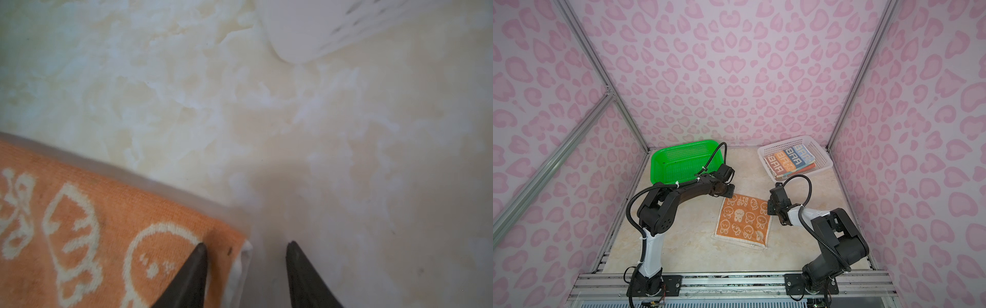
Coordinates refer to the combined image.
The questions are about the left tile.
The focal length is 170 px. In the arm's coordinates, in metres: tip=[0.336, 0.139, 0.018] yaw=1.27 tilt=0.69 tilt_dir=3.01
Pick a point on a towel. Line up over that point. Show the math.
Towel: at (93, 213)
Spot straight below the gripper: (242, 252)
Gap right in the image ≈ -0.090 m
Gap up in the image ≈ 0.019 m
Image right, in the arm's axes = (cos(yaw), sin(yaw)) = (cos(1.27), sin(1.27)) = (0.296, 0.955)
Image up, in the arm's axes = (-sin(yaw), cos(yaw)) = (-0.955, 0.296)
Move = gap right × image right + gap up × image up = -0.090 × (0.296, 0.955) + 0.019 × (-0.955, 0.296) = (-0.045, -0.080) m
New position = tip + move = (0.336, 0.139) + (-0.045, -0.080) = (0.291, 0.059) m
Distance to move = √((-0.045)² + (-0.080)²) = 0.092 m
Lined up already (within 0.02 m)? 0.092 ≥ 0.02, so no
